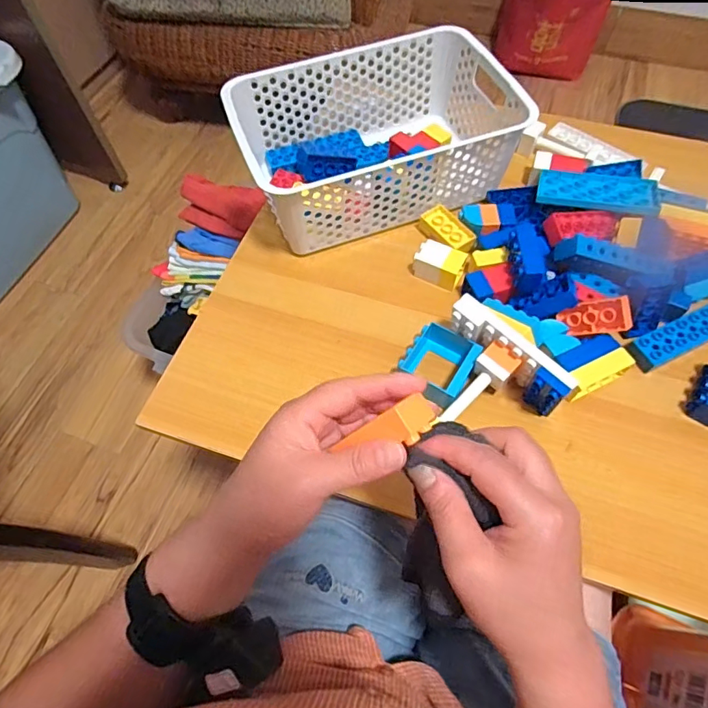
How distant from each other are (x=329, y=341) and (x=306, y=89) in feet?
1.07

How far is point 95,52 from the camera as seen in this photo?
5.137 ft

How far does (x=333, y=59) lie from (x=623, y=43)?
154.2 centimetres

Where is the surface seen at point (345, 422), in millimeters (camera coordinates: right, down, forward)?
(-5, 45, 315)

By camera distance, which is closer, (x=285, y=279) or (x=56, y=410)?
(x=285, y=279)

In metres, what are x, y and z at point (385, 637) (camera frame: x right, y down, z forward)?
(0.028, 0.251, 0.422)

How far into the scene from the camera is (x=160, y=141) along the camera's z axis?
143.7 centimetres

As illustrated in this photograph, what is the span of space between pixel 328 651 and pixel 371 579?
69mm

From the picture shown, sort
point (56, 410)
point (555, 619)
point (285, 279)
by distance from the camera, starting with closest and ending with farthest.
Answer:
point (555, 619), point (285, 279), point (56, 410)

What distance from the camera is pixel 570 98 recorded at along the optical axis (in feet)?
5.07

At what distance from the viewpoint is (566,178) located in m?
0.58

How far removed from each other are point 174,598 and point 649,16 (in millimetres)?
2073

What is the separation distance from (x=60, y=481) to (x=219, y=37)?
1.09m

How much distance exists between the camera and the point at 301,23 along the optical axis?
1.13 meters

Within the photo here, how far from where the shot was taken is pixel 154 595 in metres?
0.29

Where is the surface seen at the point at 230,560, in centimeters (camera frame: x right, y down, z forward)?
(-7.4, 12.3, 28.6)

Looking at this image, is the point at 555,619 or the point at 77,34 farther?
the point at 77,34

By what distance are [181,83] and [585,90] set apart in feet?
4.12

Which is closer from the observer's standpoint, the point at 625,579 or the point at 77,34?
the point at 625,579

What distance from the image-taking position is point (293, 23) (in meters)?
1.13

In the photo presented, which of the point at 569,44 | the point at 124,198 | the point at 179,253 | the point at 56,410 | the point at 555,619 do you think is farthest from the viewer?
the point at 569,44

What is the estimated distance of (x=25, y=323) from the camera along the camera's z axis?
1.12m

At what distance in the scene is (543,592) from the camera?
24.1 cm
